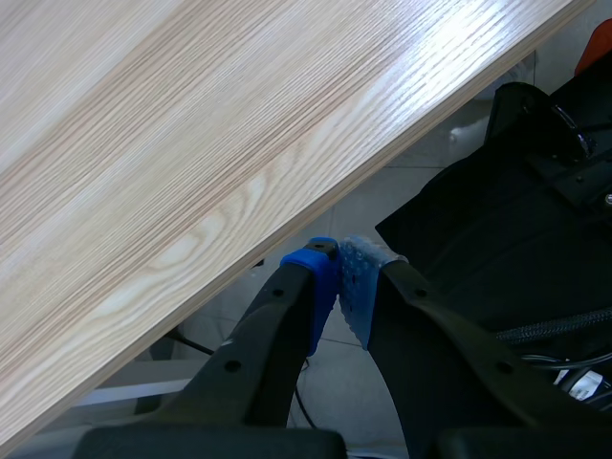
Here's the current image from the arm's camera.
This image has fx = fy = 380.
**Question:** Find the depth of the spot at pixel x=234, y=358. (in millimeters) Number only.
**Answer:** 68

**Question:** which of the spot at pixel x=491, y=376 and the spot at pixel x=357, y=425 does the camera see from farther away
**Answer:** spot at pixel x=357, y=425

**Question:** need distance the spot at pixel x=357, y=425 to the spot at pixel x=139, y=371
(in millimeters) Number only.
**Answer:** 603

